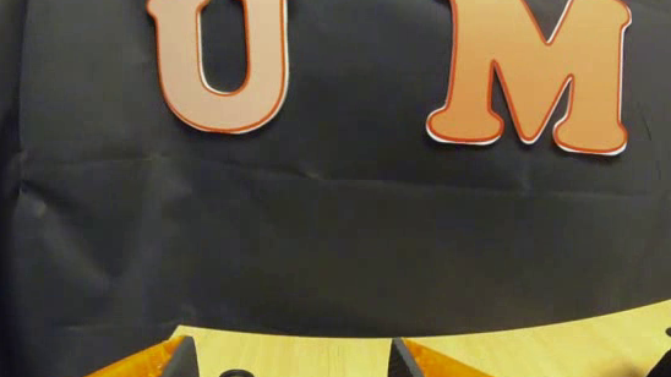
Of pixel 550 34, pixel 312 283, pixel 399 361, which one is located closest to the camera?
pixel 399 361

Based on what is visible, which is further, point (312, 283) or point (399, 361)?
point (312, 283)

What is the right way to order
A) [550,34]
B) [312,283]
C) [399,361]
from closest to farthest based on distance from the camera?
[399,361]
[550,34]
[312,283]

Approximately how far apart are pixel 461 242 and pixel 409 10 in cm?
41.3

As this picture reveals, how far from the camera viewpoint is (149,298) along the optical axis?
0.685 meters

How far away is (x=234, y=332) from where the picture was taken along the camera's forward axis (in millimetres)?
676

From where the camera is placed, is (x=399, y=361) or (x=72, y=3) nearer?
(x=399, y=361)

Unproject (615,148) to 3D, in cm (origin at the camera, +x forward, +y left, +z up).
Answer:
(51.8, -45.8, 6.9)

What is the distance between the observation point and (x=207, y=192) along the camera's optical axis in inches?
24.63

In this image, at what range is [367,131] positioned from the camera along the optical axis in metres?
0.565

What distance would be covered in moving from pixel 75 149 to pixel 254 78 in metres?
0.360

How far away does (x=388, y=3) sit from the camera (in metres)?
0.501

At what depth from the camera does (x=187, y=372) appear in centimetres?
12.9

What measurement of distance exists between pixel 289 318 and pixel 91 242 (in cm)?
41.1

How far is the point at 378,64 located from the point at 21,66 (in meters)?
0.634

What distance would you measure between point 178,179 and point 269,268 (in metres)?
0.235

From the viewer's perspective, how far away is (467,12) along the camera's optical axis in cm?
49.1

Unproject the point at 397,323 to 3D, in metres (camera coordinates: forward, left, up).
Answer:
(0.669, -0.116, -0.278)

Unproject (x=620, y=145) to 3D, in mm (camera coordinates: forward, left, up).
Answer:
(514, -468, 76)

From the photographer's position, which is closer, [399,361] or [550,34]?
[399,361]

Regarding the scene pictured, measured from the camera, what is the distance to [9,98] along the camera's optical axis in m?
0.510

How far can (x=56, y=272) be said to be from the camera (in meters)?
0.614

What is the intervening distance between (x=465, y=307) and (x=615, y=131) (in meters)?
0.429
